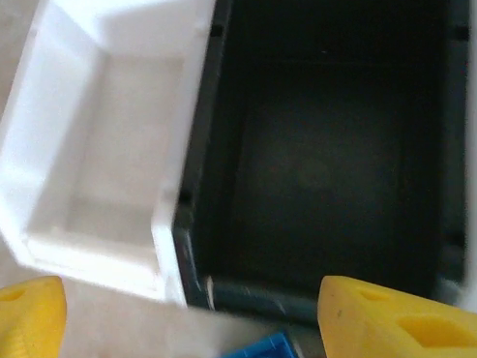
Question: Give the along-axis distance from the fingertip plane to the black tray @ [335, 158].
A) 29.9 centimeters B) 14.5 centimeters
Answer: B) 14.5 centimeters

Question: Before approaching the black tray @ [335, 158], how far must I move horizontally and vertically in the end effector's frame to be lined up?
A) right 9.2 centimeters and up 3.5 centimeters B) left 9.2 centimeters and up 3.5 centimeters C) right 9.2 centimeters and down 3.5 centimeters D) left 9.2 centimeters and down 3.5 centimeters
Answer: C) right 9.2 centimeters and down 3.5 centimeters

